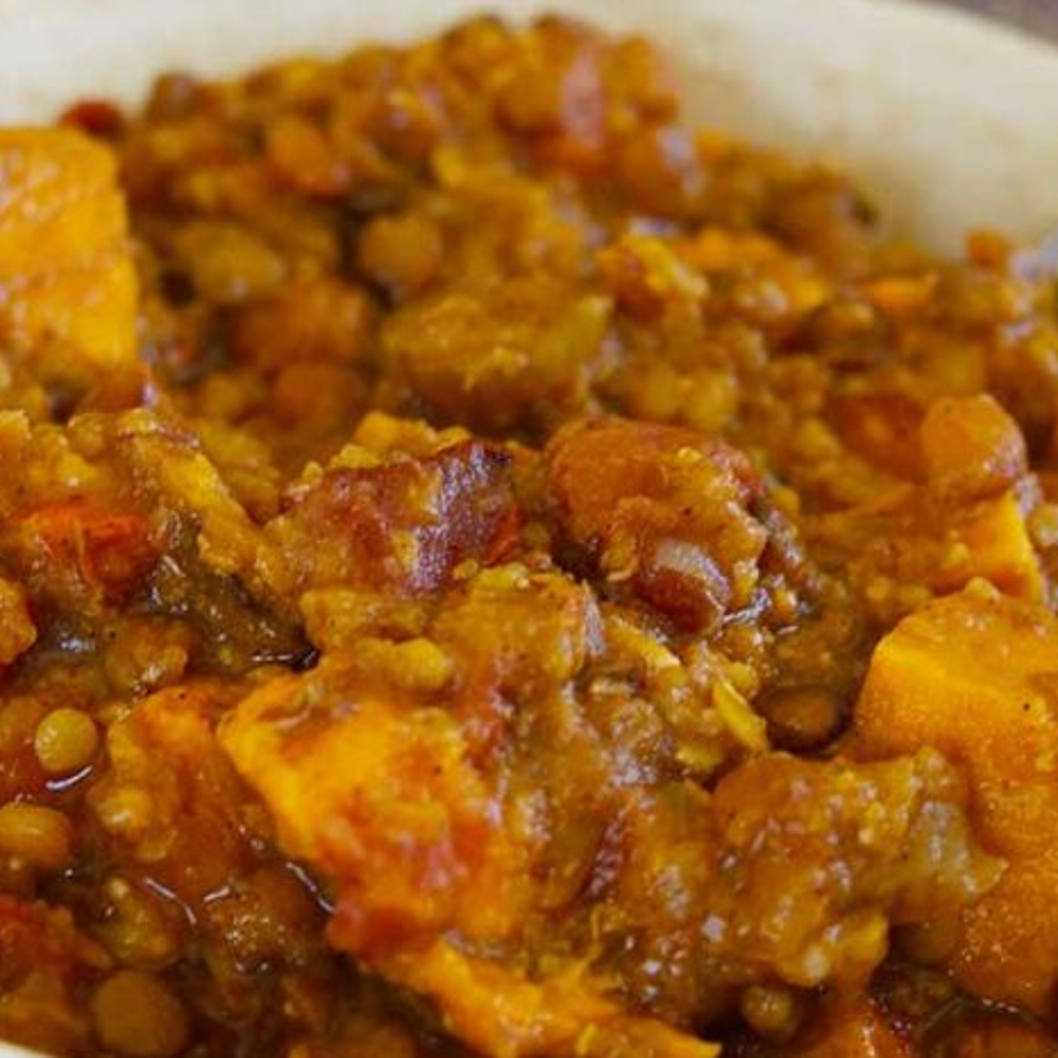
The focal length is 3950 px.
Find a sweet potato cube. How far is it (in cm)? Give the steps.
Position in the image: (1025, 766)
Opposite edges: (981, 584), (1047, 1009)
Apparent span = √((1047 - 981)² + (1009 - 584)²) = 430 px
True span ≈ 3.2 cm
Depth = focal length · true span / apparent span = 3950 · 3.2 / 430 = 29.4 cm
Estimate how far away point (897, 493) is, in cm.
32.9
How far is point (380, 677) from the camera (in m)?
0.284
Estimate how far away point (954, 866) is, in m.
0.291
